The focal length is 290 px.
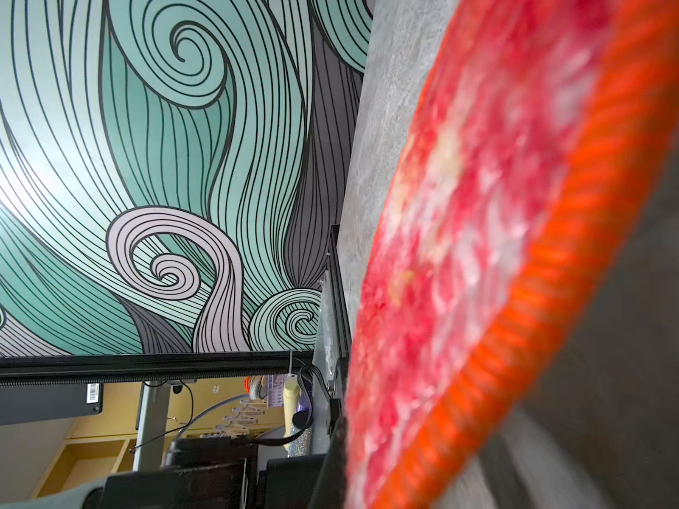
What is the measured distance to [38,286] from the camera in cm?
48.2

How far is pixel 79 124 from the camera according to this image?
37.3cm

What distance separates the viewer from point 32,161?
39.0 cm

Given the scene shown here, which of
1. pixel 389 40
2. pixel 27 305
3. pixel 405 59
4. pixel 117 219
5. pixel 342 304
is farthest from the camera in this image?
pixel 27 305

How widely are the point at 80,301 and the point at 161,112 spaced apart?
1.121 ft

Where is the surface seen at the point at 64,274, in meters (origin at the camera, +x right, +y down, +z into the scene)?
(-0.426, 0.029, 0.477)

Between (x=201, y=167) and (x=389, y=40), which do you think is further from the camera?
(x=201, y=167)

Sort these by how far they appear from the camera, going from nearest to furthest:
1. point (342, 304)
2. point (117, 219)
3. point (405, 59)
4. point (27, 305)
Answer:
1. point (405, 59)
2. point (342, 304)
3. point (117, 219)
4. point (27, 305)

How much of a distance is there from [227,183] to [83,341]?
406mm

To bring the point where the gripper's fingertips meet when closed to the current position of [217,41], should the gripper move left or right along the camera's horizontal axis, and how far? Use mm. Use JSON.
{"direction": "left", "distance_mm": 146}

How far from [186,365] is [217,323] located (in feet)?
0.35

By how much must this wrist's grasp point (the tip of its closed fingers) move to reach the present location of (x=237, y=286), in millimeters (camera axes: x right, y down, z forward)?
(-184, 3, 422)

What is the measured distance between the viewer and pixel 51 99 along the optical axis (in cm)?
35.8

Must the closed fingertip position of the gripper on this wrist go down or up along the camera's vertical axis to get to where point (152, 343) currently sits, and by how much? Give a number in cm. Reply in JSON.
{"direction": "down", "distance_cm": 10.7}

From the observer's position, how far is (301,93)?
367 millimetres

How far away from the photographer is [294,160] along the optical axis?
0.41 metres

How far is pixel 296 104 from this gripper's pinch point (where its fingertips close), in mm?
365

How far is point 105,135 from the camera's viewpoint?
38.1 centimetres

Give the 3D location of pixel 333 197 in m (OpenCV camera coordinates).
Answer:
(-0.007, -0.081, 0.439)

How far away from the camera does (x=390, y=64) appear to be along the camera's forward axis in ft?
0.75

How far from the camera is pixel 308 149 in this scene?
0.40m

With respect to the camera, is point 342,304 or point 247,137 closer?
point 342,304

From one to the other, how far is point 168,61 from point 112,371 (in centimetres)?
51.1

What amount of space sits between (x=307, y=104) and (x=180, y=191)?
0.697 ft

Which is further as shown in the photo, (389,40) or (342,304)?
(342,304)

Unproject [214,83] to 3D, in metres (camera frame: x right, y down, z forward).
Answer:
(-0.149, -0.194, 0.356)

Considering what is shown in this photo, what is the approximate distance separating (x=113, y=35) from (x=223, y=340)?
459 millimetres
